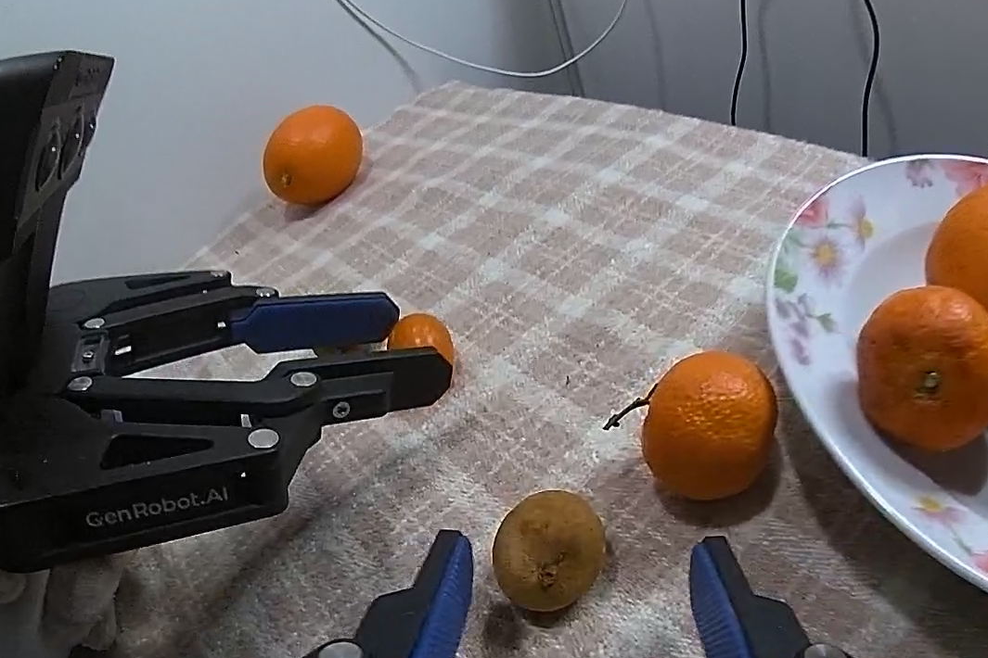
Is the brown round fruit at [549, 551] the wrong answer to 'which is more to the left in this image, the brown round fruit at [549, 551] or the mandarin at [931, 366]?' No
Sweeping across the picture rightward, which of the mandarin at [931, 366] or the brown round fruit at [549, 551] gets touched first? The brown round fruit
